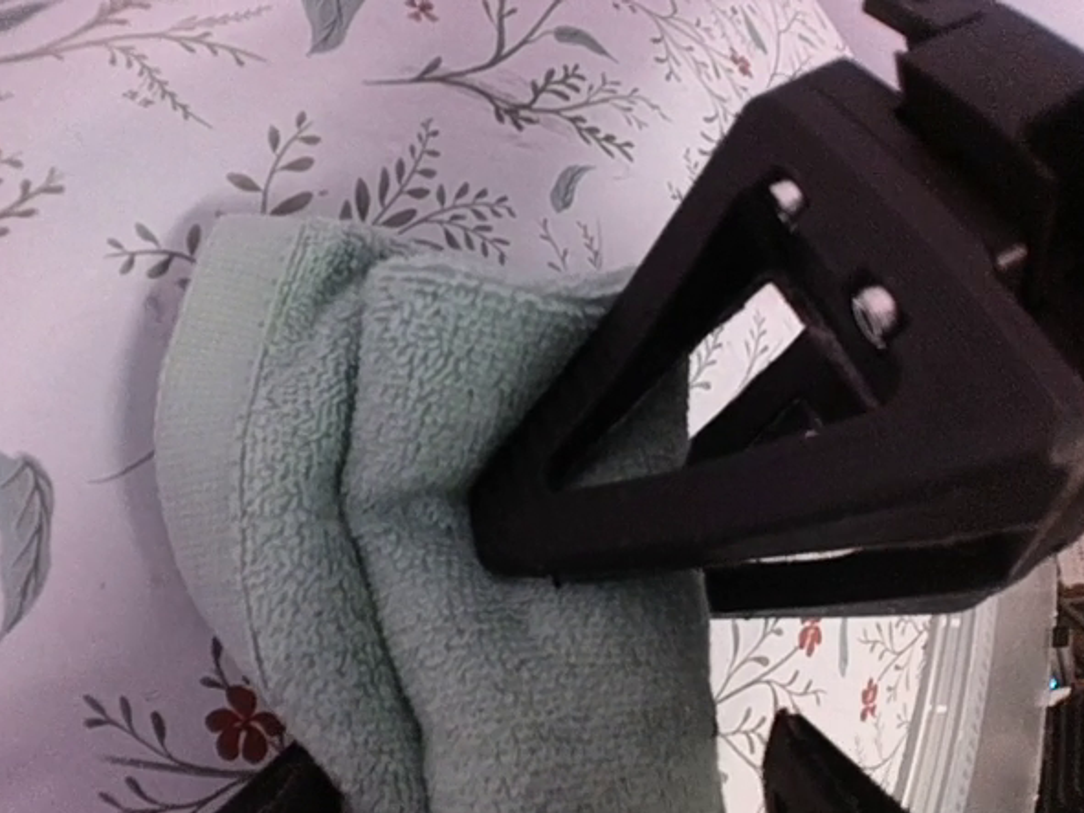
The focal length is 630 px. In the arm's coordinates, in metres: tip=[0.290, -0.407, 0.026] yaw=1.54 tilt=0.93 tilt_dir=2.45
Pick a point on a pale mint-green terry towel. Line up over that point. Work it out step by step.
Pale mint-green terry towel: pixel (505, 729)
Spot straight below the gripper: (562, 748)
Gap right in the picture ~ -0.019 m
Gap up in the picture ~ 0.008 m
Picture right, in the arm's axes = (cos(yaw), sin(yaw)) = (cos(1.54), sin(1.54)) = (0.031, 1.000)
Picture up, in the arm's axes = (-sin(yaw), cos(yaw)) = (-1.000, 0.031)
Move = gap right * picture right + gap up * picture up = -0.019 * (0.031, 1.000) + 0.008 * (-1.000, 0.031) = (-0.009, -0.019) m
Target = tip + move = (0.290, -0.407) + (-0.009, -0.019) = (0.281, -0.426) m
Length of the move = sqrt((-0.009)**2 + (-0.019)**2) = 0.021 m
Lined up to begin with (within 0.02 m)? 0.021 >= 0.02, so no
